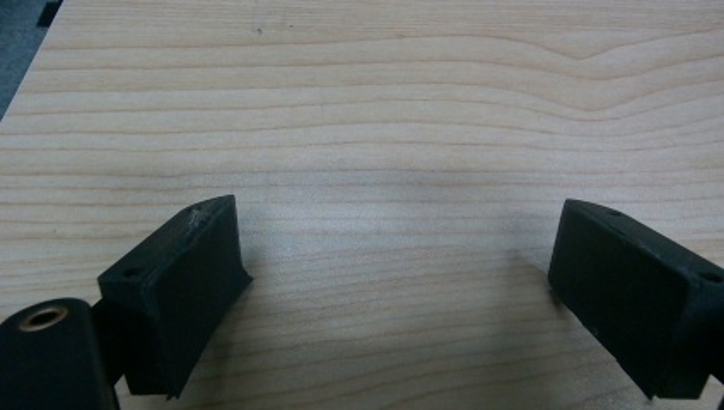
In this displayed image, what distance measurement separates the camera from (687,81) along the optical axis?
133 mm

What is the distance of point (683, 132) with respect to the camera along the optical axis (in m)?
0.12

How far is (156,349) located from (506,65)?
5.40 inches

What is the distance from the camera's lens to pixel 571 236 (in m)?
0.08

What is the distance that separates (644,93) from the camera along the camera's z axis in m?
0.13

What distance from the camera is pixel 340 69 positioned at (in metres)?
0.13

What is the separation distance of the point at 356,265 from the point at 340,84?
6.6 cm

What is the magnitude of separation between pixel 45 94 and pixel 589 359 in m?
0.19

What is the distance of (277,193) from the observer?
4.43 inches

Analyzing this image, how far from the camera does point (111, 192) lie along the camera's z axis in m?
0.11

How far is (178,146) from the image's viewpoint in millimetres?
119

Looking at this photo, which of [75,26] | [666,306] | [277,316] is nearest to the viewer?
[666,306]

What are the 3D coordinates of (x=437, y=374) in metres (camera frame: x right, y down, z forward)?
(0.019, 0.042, 0.091)

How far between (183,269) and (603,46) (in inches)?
6.37

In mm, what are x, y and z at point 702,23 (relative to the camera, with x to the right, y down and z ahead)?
(134, -72, 146)

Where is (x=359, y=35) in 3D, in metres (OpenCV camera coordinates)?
(-0.001, -0.065, 0.142)

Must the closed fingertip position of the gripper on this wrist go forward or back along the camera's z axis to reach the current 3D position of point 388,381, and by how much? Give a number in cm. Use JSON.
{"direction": "back", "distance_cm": 2.3}

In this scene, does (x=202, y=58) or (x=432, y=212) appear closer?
(x=432, y=212)

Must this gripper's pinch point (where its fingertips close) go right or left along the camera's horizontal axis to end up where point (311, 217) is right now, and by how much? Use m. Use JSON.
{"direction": "left", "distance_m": 0.024}

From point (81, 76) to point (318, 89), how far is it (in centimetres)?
8.6

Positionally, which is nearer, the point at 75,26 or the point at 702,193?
the point at 702,193

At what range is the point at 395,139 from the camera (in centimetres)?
12.1

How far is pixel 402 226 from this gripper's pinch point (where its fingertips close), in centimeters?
0.6

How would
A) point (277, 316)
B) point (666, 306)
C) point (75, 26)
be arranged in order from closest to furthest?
point (666, 306)
point (277, 316)
point (75, 26)

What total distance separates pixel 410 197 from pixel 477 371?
0.165 feet

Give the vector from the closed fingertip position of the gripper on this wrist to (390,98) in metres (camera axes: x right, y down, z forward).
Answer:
(0.000, -0.045, 0.015)
